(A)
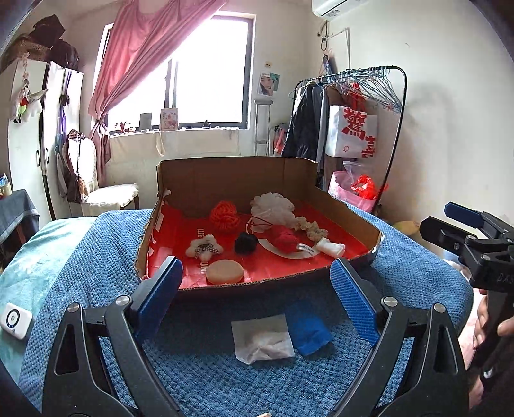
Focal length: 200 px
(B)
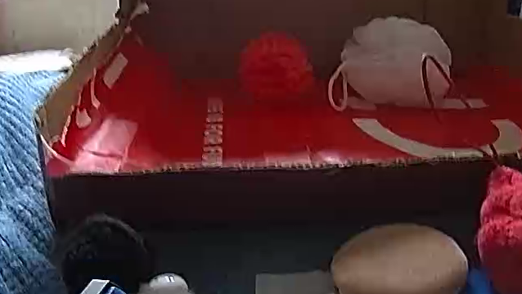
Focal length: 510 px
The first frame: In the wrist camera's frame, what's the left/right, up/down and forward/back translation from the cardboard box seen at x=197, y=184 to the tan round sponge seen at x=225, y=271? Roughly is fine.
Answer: 85 mm right, then 139 mm down, then 151 mm back
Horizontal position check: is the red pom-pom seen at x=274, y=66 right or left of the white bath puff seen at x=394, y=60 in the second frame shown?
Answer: left
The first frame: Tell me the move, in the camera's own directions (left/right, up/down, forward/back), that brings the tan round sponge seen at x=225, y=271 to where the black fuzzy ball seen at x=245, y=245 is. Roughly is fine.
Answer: 26 mm right, then 29 mm up, then 47 mm forward
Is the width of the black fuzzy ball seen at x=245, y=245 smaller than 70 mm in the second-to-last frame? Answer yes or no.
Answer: yes
